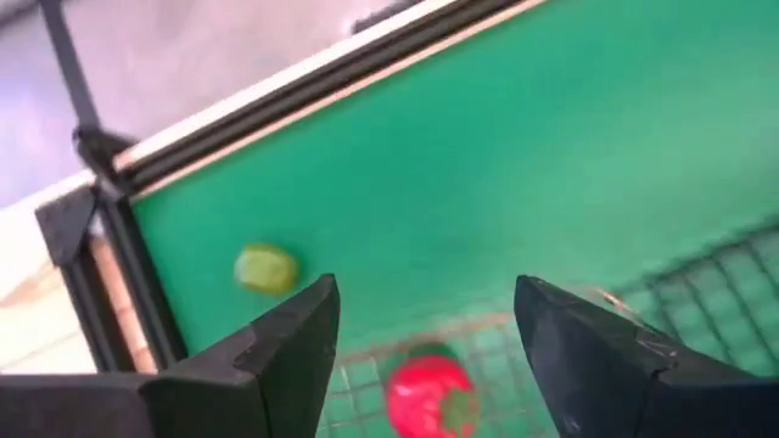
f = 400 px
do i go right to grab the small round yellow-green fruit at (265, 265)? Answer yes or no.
No.
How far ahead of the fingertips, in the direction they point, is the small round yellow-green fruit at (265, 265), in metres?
About 0.196 m.
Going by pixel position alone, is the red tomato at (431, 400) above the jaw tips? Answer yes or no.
No.
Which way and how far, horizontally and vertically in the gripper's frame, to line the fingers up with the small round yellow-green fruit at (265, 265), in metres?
The gripper should go 0.116 m to the left and 0.089 m down.
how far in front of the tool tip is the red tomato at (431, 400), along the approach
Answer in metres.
Roughly 0.126 m.
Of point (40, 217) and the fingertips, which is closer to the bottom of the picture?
The fingertips are closer to the bottom edge than point (40, 217).
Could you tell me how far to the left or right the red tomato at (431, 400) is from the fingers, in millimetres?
Approximately 17 mm to the right.
